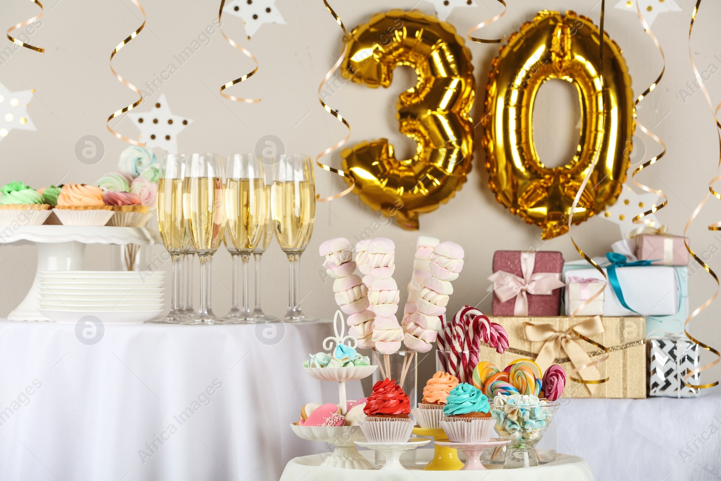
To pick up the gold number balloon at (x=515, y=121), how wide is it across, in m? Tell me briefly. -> 0.25 metres or so.
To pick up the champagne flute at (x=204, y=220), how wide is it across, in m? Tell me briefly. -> 0.05 metres or so.
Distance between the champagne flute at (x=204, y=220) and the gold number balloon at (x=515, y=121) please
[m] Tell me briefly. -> Just about 0.68 metres.
